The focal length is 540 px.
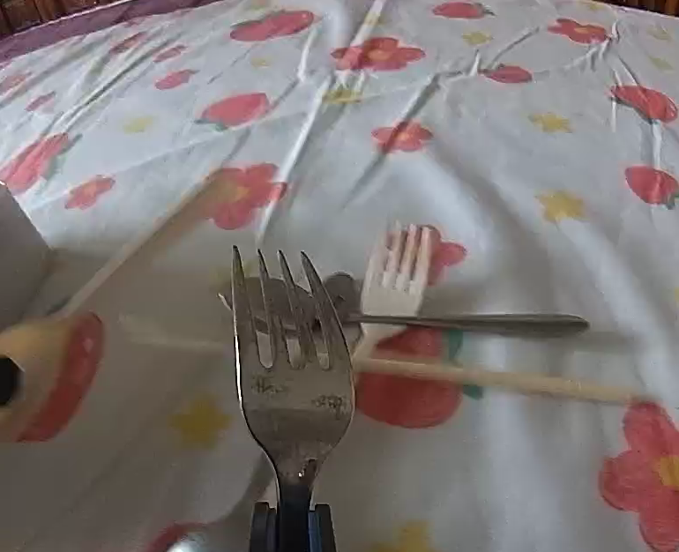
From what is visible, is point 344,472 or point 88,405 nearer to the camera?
point 344,472

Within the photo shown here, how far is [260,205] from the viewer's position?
28.0 centimetres

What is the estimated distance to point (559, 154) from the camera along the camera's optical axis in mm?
280

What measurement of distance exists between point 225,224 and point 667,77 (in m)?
0.343

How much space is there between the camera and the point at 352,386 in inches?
5.38

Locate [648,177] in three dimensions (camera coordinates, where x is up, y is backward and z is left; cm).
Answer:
(6.1, -26.1, -16.8)

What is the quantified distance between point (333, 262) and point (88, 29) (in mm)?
1114

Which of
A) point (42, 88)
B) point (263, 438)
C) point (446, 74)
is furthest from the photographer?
point (42, 88)

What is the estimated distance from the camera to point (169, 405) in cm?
20.3

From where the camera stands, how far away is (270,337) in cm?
14.4

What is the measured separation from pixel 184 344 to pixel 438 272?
0.112 metres

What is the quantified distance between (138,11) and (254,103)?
0.902 m

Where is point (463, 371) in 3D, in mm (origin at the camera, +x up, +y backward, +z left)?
(-34, -195, -46)

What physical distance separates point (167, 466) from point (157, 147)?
0.233 m

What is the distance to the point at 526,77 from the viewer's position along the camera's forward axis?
34.4 centimetres

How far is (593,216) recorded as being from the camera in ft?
0.801

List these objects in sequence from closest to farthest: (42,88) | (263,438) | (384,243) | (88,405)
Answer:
(263,438)
(88,405)
(384,243)
(42,88)

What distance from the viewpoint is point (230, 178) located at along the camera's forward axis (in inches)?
11.90

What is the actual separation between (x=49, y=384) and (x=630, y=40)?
484 mm

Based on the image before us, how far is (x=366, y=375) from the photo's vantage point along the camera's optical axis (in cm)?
20.0

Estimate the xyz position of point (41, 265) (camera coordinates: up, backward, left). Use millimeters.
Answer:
(12, -269, 163)

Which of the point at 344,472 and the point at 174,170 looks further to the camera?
the point at 174,170

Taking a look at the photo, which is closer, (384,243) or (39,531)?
(39,531)
